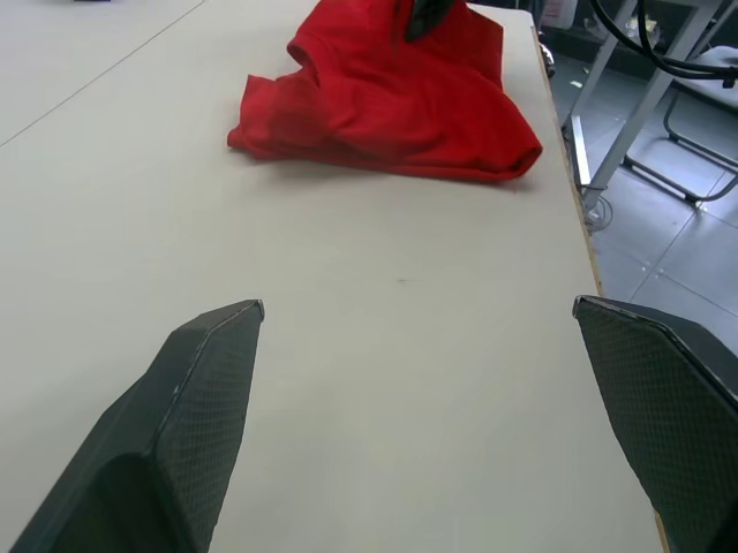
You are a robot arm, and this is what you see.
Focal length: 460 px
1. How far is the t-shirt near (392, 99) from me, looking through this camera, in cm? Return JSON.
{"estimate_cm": 34.0}
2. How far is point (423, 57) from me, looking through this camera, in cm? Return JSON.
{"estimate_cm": 36.1}
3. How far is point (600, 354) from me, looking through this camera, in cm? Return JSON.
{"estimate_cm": 9.1}
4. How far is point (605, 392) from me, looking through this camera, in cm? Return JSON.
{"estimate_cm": 8.9}
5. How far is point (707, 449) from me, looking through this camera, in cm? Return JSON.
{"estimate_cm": 6.2}
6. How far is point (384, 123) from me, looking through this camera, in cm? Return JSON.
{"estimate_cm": 31.4}
